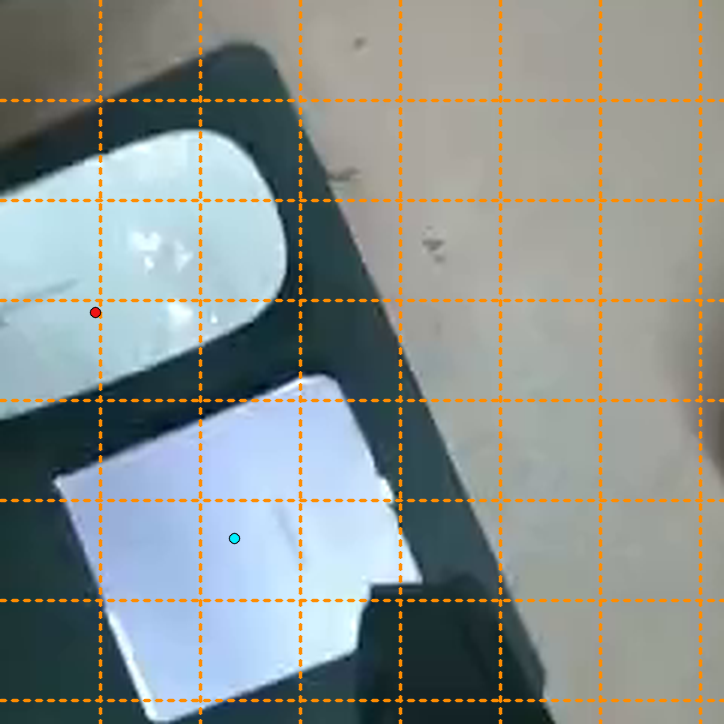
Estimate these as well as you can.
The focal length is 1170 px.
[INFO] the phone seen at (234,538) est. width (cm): 8.8
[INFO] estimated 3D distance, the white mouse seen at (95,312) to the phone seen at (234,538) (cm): 7.9
